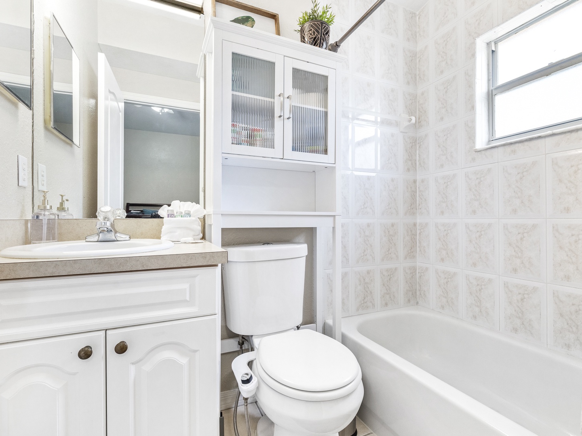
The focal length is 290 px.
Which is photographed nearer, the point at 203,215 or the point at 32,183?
the point at 32,183

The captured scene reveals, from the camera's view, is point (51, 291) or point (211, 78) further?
point (211, 78)

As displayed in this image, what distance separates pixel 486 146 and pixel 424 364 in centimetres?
131

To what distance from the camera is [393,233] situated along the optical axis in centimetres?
195

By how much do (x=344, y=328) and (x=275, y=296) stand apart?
1.64ft

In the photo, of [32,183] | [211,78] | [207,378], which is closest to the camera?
[207,378]

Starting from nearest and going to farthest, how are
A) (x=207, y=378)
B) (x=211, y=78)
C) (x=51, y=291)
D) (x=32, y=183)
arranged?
1. (x=51, y=291)
2. (x=207, y=378)
3. (x=32, y=183)
4. (x=211, y=78)

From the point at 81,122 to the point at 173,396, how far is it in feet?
3.85

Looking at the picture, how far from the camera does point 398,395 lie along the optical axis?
1.19 meters

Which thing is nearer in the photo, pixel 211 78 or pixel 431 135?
pixel 211 78

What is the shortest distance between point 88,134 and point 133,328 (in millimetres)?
924

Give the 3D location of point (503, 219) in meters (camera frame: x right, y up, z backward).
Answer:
(1.11, -0.01, -1.51)

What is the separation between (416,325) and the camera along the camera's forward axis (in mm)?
1848

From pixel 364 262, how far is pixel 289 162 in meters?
0.86

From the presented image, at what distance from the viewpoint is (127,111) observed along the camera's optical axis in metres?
1.32

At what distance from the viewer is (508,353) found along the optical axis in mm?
1412

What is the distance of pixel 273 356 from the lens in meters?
1.11

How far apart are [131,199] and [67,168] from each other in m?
0.27

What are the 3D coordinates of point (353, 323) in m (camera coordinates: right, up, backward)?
(0.36, -0.62, -1.68)

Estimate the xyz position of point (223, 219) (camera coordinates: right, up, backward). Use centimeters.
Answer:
(-30, -1, -128)

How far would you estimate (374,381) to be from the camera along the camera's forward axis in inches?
52.3

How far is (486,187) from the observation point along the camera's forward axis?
1.59 m

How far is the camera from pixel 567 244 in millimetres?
1274
